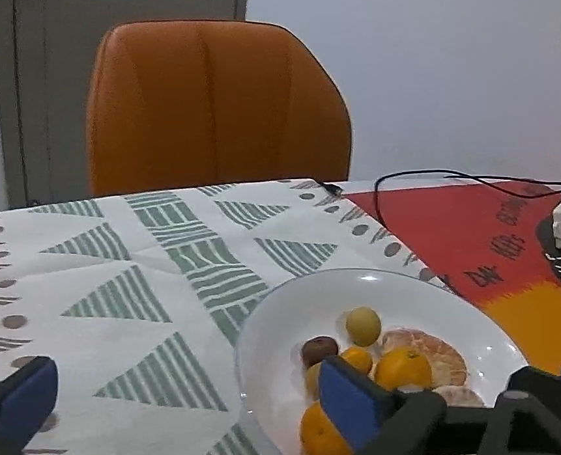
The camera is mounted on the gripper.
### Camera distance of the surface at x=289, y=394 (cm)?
29.1

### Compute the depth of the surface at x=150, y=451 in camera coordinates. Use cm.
24.6

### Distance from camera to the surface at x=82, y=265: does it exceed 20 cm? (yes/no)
yes

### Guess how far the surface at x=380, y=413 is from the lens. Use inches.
4.2

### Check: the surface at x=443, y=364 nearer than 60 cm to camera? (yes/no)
yes

